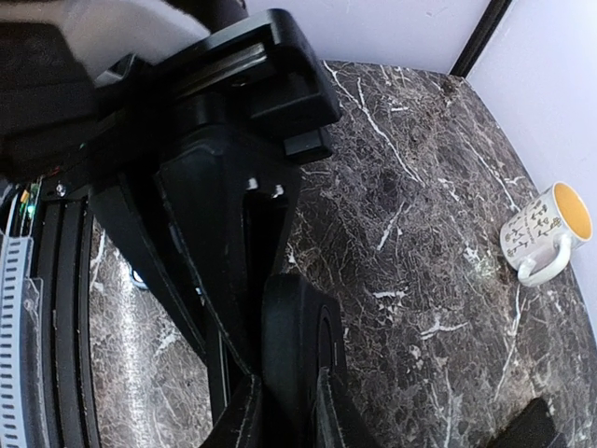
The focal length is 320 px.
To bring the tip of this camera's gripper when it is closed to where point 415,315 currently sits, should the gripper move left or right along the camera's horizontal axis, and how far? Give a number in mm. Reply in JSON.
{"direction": "right", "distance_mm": 139}

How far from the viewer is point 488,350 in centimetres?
31.6

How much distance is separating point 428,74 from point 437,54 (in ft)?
0.271

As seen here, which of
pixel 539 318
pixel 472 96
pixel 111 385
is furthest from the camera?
pixel 472 96

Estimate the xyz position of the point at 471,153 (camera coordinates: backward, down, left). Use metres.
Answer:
(-0.472, -0.120, -0.308)

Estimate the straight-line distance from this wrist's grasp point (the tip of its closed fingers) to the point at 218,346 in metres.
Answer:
0.026

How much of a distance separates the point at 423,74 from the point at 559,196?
1.232 ft

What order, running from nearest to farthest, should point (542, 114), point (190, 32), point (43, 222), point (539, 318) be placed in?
point (190, 32), point (43, 222), point (539, 318), point (542, 114)

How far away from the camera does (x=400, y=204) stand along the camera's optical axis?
39.3 centimetres

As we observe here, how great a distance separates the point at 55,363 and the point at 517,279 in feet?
1.897

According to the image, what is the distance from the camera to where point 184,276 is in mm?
97

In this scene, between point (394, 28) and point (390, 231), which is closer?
point (390, 231)

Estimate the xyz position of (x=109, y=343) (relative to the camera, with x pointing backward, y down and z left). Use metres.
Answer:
(-0.262, 0.114, 0.174)

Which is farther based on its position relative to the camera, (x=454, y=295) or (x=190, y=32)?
(x=454, y=295)

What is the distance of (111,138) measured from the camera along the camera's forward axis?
0.082 meters

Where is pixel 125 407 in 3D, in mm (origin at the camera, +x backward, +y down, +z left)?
(-236, 169, 152)

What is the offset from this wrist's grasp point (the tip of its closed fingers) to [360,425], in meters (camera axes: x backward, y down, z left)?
(0.030, -0.005, -0.016)

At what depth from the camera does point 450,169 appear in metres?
0.442

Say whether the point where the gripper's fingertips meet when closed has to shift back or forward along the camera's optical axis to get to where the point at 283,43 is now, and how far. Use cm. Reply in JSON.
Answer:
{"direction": "back", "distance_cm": 2.4}

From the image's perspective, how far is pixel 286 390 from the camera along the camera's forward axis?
0.269ft

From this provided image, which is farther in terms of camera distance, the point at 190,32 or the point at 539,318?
the point at 539,318

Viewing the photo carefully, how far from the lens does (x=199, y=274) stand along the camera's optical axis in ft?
0.285

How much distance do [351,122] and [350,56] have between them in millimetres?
216

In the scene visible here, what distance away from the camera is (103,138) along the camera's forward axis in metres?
0.083

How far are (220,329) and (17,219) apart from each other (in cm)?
37.5

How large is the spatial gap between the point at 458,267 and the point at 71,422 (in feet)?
1.534

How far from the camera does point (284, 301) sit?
0.090 m
